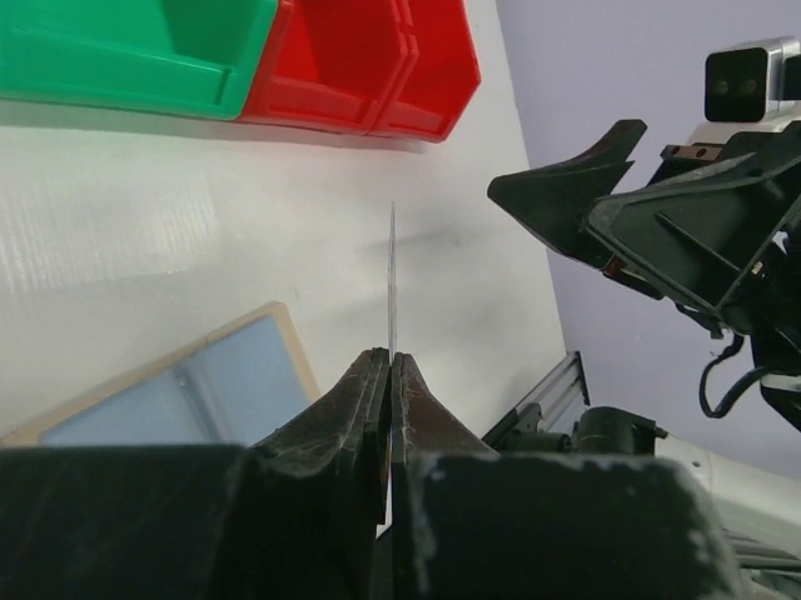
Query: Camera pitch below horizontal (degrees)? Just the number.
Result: 36
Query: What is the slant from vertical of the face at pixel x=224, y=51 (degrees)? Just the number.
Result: 1
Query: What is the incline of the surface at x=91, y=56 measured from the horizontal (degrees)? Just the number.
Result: 55
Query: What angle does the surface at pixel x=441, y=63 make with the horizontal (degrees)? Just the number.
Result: 85
